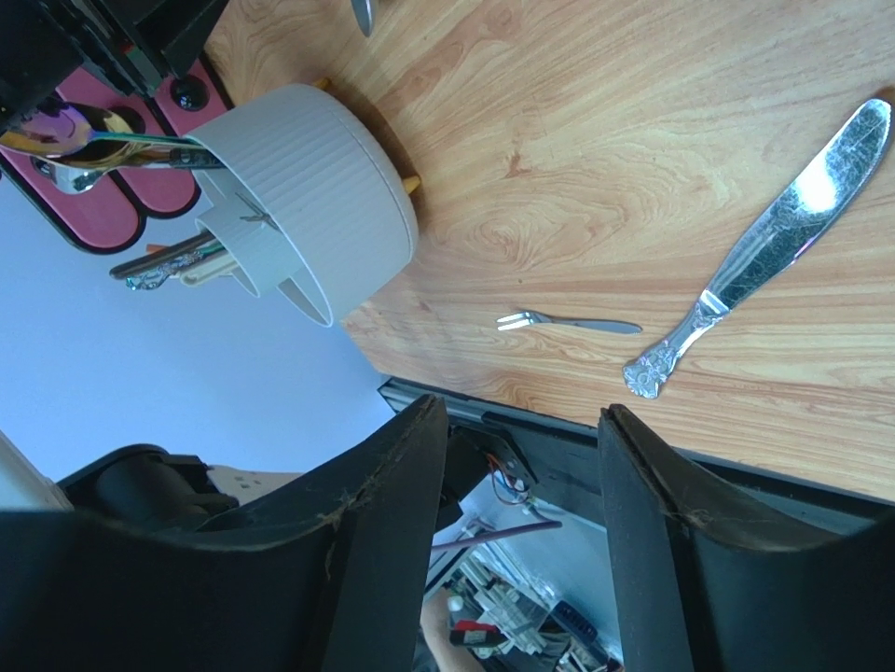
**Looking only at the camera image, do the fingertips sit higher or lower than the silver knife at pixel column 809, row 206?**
lower

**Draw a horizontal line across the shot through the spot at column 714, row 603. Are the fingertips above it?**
yes

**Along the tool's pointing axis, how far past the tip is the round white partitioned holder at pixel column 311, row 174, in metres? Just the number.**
0.209

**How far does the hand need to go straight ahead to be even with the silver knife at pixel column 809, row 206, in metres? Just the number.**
0.080

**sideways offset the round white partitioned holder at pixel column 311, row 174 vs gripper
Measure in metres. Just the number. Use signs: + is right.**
-0.121

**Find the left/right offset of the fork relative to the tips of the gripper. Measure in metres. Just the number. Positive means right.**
0.001

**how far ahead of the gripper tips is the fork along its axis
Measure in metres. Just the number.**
0.191

